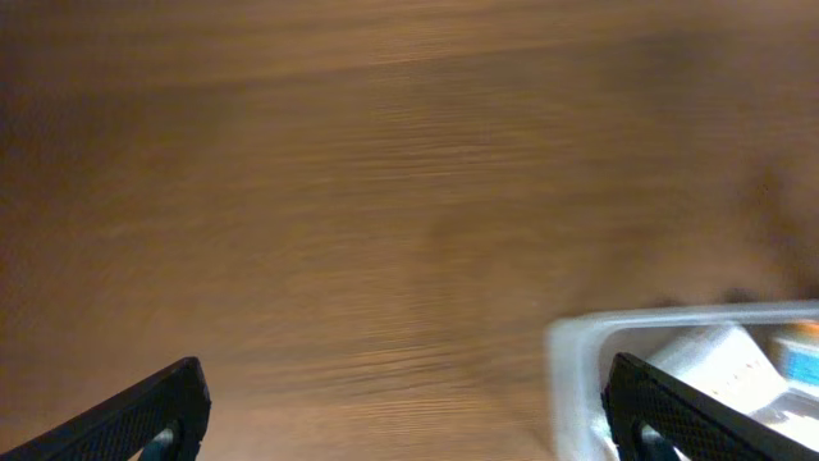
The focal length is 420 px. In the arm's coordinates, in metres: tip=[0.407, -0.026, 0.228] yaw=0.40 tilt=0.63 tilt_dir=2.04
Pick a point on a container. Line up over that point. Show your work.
Container: at (584, 341)
Spot straight below the gripper: (424, 324)
Error right in the image: about 0.124 m
Error up in the image: about -0.012 m
Image right, in the arm's axes = (cos(yaw), sin(yaw)) = (cos(0.40), sin(0.40)) = (0.921, 0.389)
Image up, in the arm's axes = (-sin(yaw), cos(yaw)) = (-0.389, 0.921)
Move = error right * image right + error up * image up = 0.124 * (0.921, 0.389) + (-0.012) * (-0.389, 0.921) = (0.119, 0.037) m
Goal = tip + move = (0.407, -0.026) + (0.119, 0.037) = (0.526, 0.011) m
Length of the move = sqrt(0.119^2 + 0.037^2) = 0.125 m
Lined up already (within 0.02 m)? 0.125 >= 0.02, so no
